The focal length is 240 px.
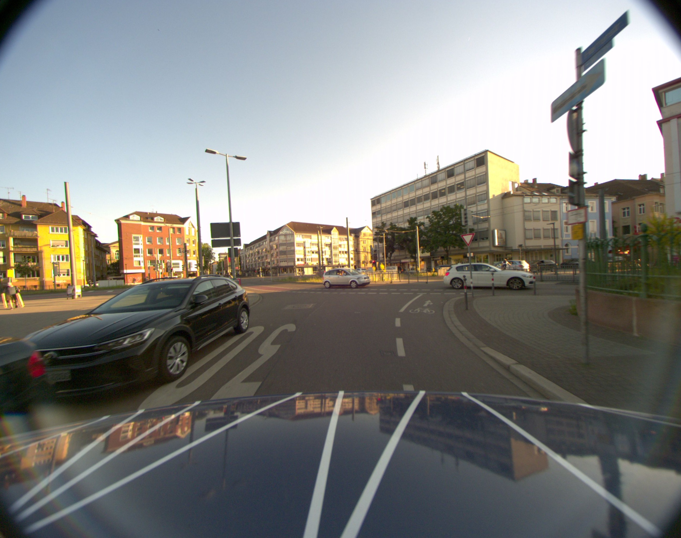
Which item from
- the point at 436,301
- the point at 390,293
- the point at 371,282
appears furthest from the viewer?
the point at 371,282

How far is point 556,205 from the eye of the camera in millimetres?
41260

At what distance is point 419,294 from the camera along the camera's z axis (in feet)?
42.1

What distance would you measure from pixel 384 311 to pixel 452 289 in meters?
7.77

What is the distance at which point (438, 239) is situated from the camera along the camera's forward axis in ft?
139

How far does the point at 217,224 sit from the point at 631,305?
16.7m

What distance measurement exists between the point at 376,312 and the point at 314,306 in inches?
131

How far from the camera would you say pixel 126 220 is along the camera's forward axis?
6172 centimetres

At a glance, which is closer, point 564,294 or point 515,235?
point 564,294

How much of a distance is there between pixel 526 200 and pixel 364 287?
4700cm

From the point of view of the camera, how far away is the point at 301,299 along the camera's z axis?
43.7 feet

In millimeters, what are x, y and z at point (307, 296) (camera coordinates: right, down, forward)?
(-2160, 1557, 15148)

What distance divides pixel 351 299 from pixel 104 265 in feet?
343

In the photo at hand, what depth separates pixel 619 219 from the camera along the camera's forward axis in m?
49.1

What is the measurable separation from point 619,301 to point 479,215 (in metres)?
41.6

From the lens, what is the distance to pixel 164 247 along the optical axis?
67.6 m

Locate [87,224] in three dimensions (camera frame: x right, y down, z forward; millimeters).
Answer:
(-69385, -12686, 65197)

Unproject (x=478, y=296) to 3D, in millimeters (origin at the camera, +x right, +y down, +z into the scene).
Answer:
(6313, 1162, 11051)

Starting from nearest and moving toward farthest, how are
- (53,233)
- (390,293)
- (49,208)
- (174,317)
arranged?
(174,317), (390,293), (53,233), (49,208)

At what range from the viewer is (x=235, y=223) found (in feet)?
48.3

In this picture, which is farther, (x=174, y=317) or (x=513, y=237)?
(x=513, y=237)

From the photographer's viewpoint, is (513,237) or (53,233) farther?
(53,233)

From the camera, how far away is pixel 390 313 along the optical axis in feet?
26.7
